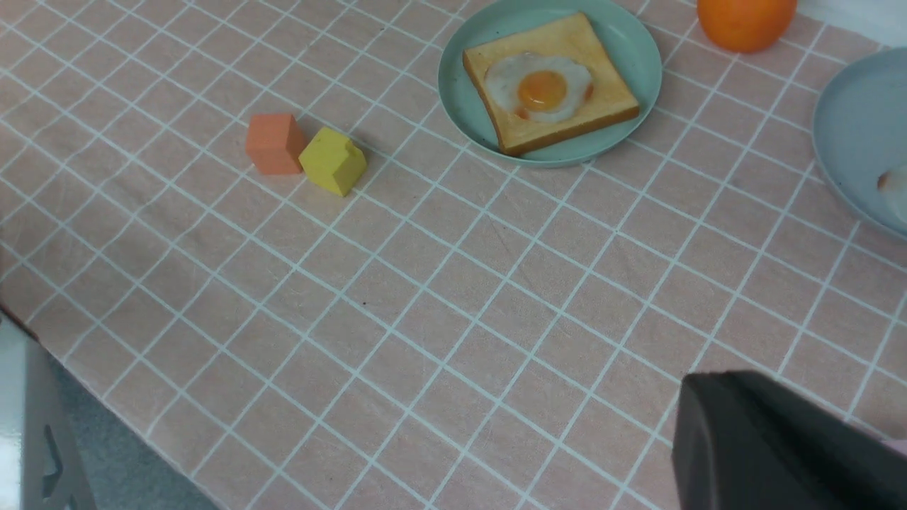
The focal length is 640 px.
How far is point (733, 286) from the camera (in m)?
0.467
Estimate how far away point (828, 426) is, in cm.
9.0
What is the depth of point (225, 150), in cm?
56.5
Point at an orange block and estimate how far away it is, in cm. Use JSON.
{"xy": [275, 140], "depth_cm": 51.8}
